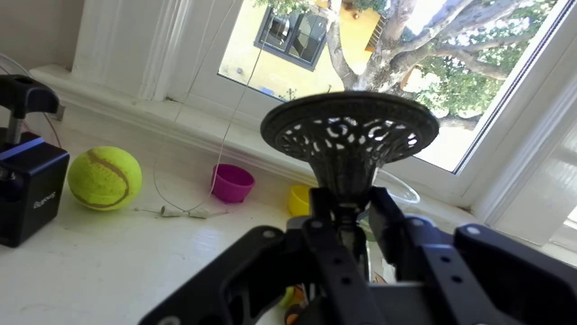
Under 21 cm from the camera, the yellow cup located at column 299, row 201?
No
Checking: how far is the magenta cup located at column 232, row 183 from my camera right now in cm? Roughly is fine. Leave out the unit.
47
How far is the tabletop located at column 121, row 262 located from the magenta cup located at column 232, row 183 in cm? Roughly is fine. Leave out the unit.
21
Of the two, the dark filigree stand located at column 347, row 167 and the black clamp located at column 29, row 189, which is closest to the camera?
dark filigree stand
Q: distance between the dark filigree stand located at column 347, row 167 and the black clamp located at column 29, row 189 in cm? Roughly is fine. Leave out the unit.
23
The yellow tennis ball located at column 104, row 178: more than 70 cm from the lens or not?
No
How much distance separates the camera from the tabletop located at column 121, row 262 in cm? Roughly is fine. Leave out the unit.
28
